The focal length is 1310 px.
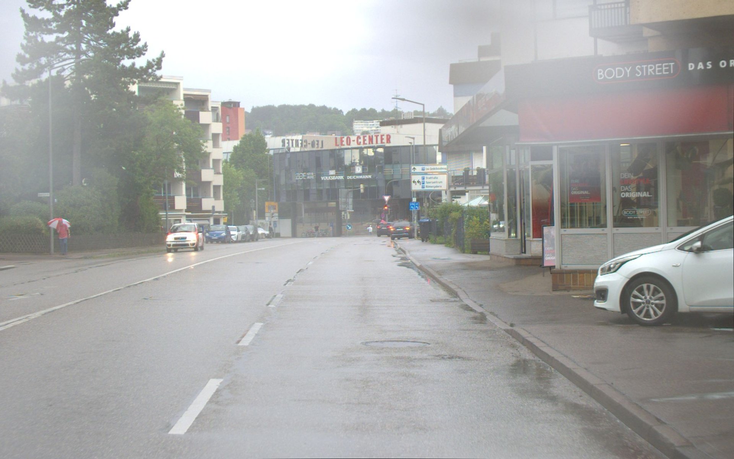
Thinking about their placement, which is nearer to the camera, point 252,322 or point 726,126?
point 252,322

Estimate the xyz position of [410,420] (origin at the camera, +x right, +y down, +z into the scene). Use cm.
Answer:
(34, 144, 972)

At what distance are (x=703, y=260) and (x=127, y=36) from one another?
59618 mm

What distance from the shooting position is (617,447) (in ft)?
28.1

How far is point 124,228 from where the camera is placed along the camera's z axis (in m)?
70.4

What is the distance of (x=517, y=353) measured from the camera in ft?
46.0

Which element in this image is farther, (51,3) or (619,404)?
(51,3)

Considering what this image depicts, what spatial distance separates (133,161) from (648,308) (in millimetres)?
59056

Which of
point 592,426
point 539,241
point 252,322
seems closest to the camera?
point 592,426

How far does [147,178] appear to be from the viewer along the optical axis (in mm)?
72332

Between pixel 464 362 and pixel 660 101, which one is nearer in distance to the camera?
pixel 464 362

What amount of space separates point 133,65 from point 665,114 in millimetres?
51626

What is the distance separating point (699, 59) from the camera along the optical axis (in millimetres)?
20118

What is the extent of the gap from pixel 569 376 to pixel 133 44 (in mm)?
59940

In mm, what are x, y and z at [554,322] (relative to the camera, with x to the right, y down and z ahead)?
(2533, 1294, 17512)

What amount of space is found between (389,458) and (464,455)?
1.71ft

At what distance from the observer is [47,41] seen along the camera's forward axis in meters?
66.9

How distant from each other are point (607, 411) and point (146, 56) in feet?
202

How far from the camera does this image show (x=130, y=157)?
72517mm

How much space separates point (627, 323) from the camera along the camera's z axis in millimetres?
16867

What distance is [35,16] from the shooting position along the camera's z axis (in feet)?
229

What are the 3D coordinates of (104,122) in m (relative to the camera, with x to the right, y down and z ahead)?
(-13.58, -5.28, 68.42)

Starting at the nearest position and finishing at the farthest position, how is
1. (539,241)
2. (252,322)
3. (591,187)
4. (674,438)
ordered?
(674,438) → (252,322) → (591,187) → (539,241)
